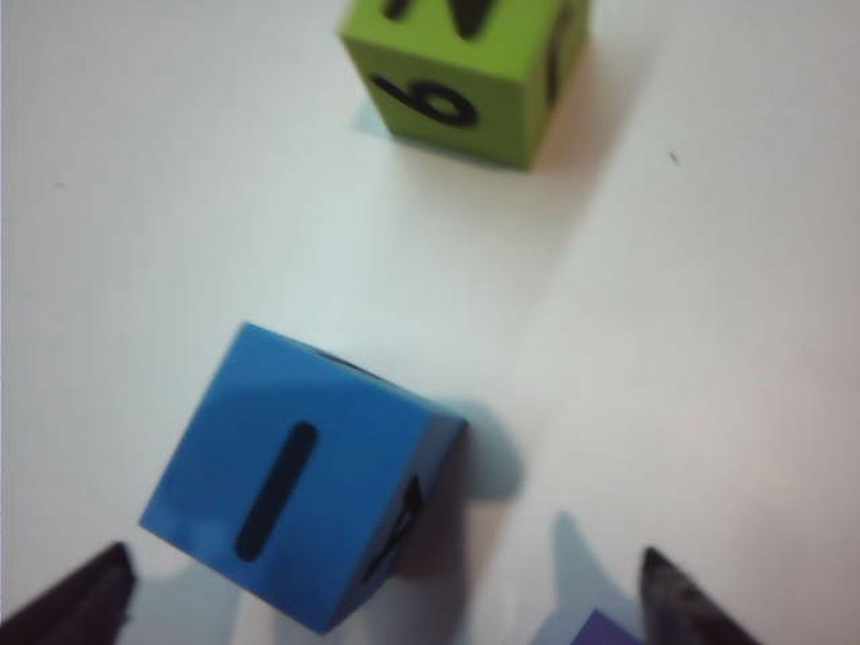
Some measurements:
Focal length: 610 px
For the fingers to line up with the blue block, the hand should shift 2.1 cm to the left.
Counting only the direction the gripper points, the blue block is ahead of the jaw tips by 3.3 cm.
